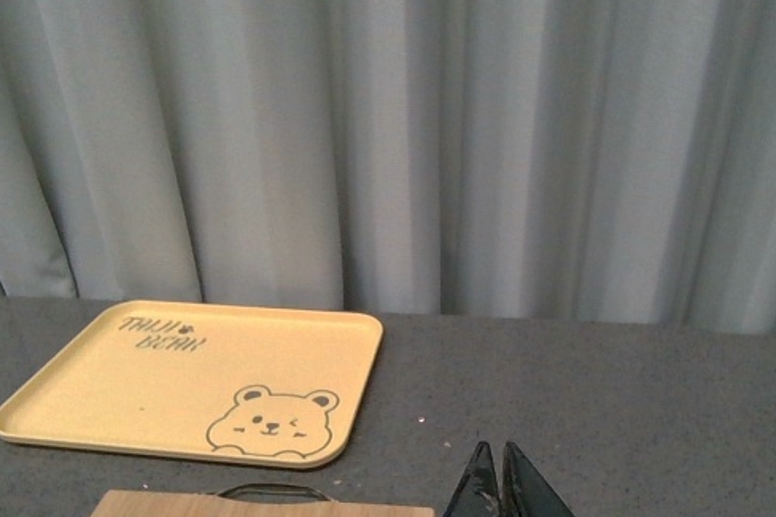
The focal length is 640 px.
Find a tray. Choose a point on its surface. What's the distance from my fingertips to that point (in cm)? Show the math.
Where the fingertips would meet: pixel (476, 458), depth ≈ 10.0 cm
Tray: pixel (194, 380), depth ≈ 59.7 cm
Forward = object depth - fingertip depth = 59.7 - 10.0 = 49.7 cm
Right of the fingertips ≈ -22.7 cm
Down from the fingertips ≈ 3.8 cm
Total distance = √(forward² + right² + down²) = √(49.7² + (-22.7)² + 3.8²) = 54.8 cm
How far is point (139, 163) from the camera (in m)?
0.623
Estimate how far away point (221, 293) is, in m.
0.728
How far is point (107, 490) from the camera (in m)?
0.478
